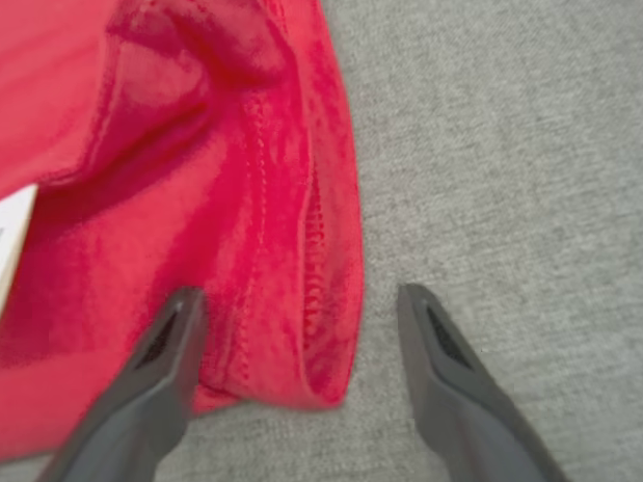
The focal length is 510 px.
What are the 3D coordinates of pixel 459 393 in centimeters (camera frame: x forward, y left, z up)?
(7.9, -2.1, -2.3)

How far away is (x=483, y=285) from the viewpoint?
100mm

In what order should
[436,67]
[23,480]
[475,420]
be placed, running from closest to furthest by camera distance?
1. [475,420]
2. [23,480]
3. [436,67]

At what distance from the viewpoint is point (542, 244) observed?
0.101 metres

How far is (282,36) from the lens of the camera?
0.116 metres

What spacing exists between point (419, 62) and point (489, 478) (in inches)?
3.82

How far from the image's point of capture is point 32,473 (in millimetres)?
100

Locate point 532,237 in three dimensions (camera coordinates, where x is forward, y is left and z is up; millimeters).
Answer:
(102, -41, 1)

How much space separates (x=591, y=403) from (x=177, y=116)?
98 millimetres

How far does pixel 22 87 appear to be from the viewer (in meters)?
0.156

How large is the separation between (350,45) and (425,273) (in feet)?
0.226

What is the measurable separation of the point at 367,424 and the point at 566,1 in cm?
11.2

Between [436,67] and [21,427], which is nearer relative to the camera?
[21,427]

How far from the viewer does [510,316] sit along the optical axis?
9.6cm

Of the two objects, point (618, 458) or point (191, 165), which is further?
point (191, 165)

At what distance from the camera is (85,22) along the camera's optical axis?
16.7 cm

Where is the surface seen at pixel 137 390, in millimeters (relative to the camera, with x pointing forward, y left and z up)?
(78, 29, -24)

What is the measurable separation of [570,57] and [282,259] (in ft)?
0.266

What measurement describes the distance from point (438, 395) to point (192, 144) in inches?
2.98

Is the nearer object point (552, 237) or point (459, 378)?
point (459, 378)

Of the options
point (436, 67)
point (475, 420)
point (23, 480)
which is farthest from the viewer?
point (436, 67)

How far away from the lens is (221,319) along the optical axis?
0.103 meters

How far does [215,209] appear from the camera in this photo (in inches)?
4.41
